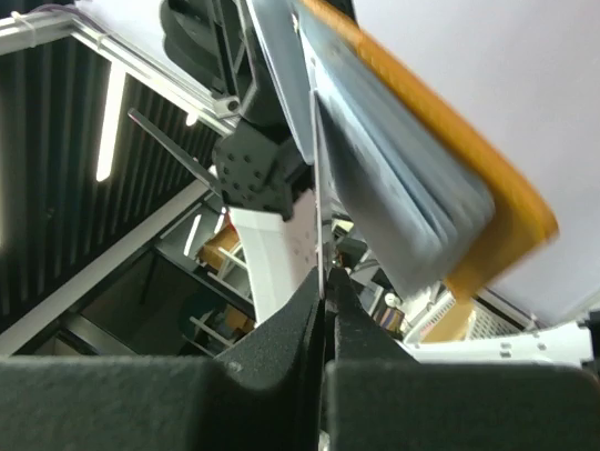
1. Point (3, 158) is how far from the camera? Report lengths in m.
2.822
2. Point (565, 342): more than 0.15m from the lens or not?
Yes
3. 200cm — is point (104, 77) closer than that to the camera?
No
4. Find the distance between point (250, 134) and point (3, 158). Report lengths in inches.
117.4
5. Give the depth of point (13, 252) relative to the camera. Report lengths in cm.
340.6
